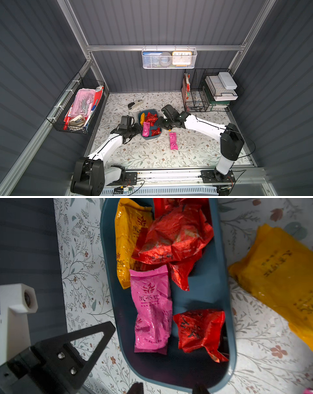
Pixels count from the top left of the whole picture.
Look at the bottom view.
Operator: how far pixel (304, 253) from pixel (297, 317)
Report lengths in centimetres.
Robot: It comes to 5.0 centimetres.
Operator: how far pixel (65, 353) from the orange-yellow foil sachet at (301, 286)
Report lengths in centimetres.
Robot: It comes to 24.6 centimetres.
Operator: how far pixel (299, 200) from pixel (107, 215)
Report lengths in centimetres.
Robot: It comes to 22.9 centimetres.
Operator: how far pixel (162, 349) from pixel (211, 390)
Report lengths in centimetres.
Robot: It comes to 9.8 centimetres.
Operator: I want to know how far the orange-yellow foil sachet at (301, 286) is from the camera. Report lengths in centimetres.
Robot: Somewhere near 11.2 centimetres.
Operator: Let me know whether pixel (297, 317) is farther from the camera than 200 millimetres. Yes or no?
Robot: No
